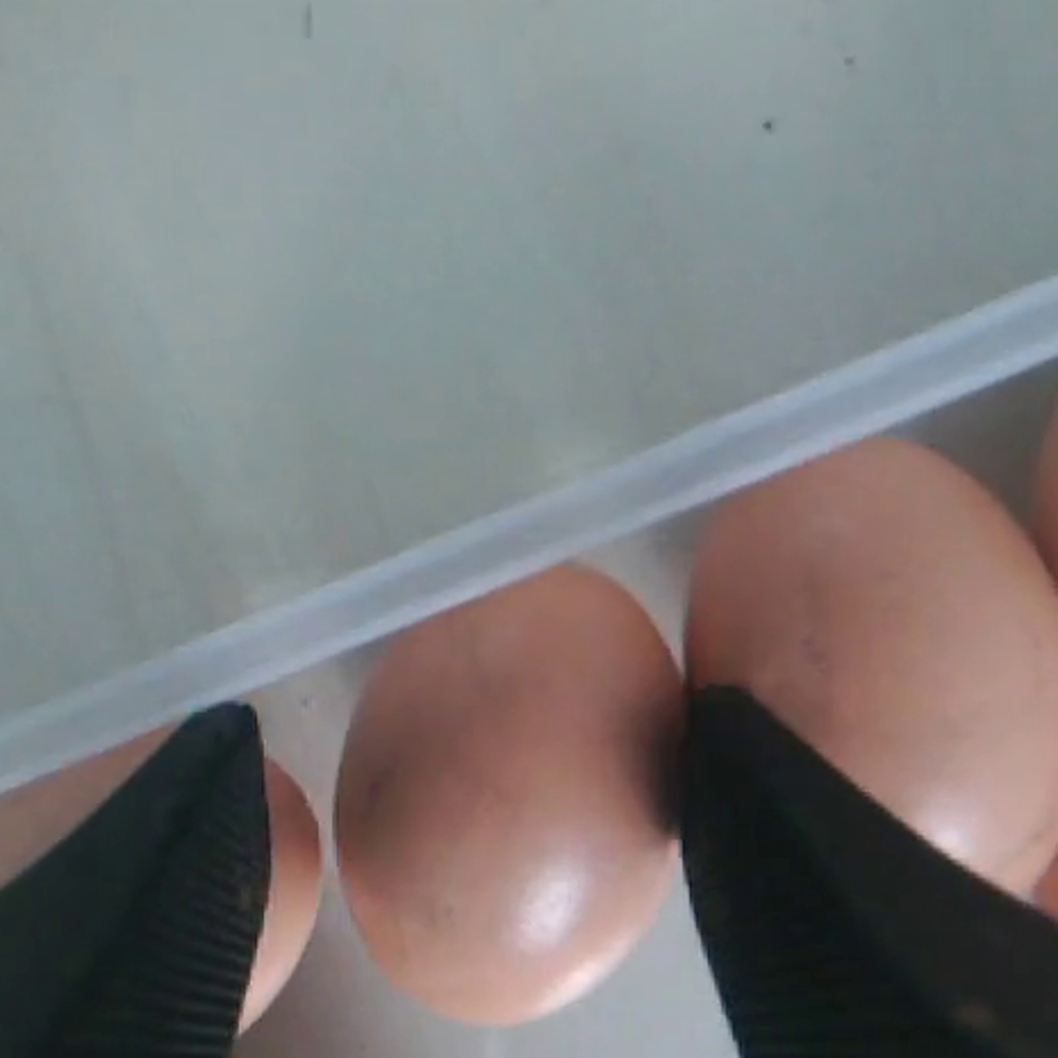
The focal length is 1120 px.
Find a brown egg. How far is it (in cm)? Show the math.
Location: (503, 829)
Edges: (340, 786), (669, 804)
Size in pixels = √((669 − 340)² + (804 − 786)²) = 329 px
True size ≈ 3.7 cm
Depth = focal length × true size / size in pixels = 1120 × 3.7 / 329 = 12.6 cm
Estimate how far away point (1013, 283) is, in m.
0.156
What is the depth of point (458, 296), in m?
0.162
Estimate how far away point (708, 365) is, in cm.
16.0
